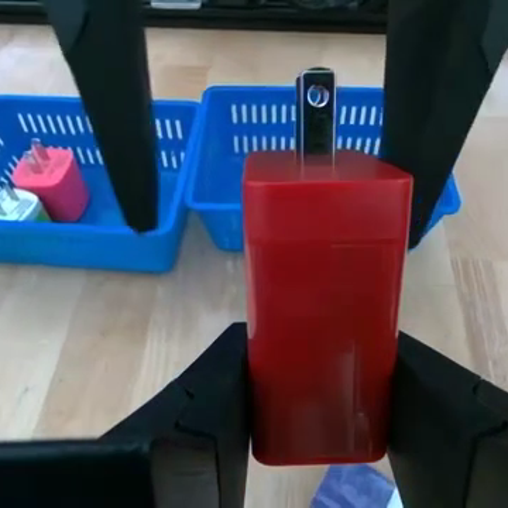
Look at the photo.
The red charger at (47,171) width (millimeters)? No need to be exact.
approx. 33 mm

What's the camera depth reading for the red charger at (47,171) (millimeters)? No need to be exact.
approx. 284 mm

